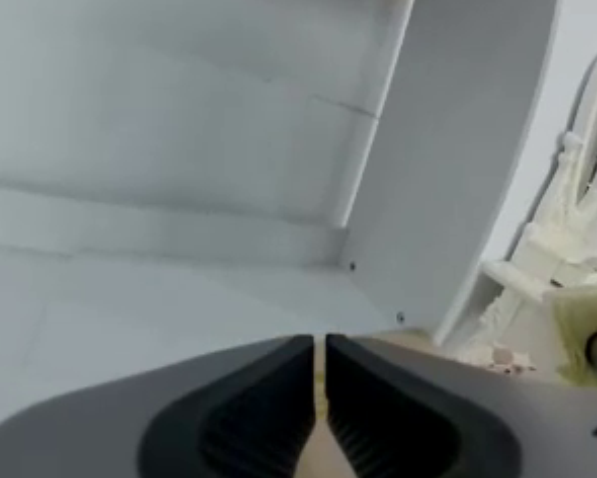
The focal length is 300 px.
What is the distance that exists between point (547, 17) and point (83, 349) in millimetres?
556

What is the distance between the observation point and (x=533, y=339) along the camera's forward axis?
651 mm

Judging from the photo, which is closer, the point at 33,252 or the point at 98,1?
the point at 98,1

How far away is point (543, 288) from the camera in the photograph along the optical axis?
27.32 inches

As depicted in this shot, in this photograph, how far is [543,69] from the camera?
218mm

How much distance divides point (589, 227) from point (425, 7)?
123.0cm

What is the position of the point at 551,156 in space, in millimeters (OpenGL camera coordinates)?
(764, 223, -729)

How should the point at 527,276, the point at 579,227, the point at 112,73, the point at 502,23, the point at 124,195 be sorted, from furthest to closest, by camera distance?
1. the point at 579,227
2. the point at 527,276
3. the point at 124,195
4. the point at 112,73
5. the point at 502,23

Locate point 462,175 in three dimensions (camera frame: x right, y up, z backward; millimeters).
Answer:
(188, 69, -316)

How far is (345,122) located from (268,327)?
32.2cm

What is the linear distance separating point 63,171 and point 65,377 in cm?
25.8

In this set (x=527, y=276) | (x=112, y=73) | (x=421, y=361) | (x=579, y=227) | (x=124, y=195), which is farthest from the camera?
(x=579, y=227)

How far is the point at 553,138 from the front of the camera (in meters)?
0.697

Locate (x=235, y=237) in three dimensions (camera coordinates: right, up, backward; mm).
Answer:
(-92, 1, -448)

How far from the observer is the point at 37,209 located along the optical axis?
1.060 feet

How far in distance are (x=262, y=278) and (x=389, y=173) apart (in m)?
0.242

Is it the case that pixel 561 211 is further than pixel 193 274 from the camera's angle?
Yes

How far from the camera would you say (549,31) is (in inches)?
7.97

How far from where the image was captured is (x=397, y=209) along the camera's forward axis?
41.5cm

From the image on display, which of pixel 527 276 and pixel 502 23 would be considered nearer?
pixel 502 23

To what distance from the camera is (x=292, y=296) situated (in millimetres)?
418

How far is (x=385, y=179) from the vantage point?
1.438ft

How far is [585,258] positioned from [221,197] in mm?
1004
